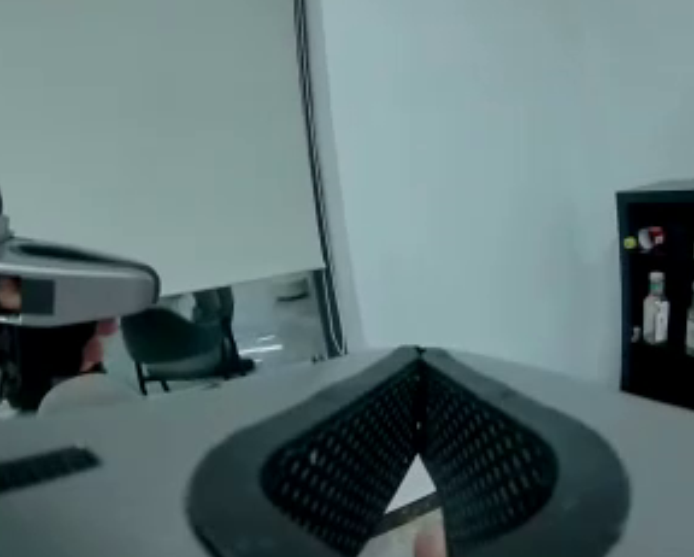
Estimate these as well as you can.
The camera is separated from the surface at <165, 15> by 91.2 cm.
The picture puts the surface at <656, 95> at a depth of 85.1 cm.
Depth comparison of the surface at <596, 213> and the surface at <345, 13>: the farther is the surface at <596, 213>.
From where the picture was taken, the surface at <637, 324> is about 90.9 cm away.
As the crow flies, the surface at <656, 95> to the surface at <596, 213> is 51.5 cm.
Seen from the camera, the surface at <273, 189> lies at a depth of 111.1 cm.
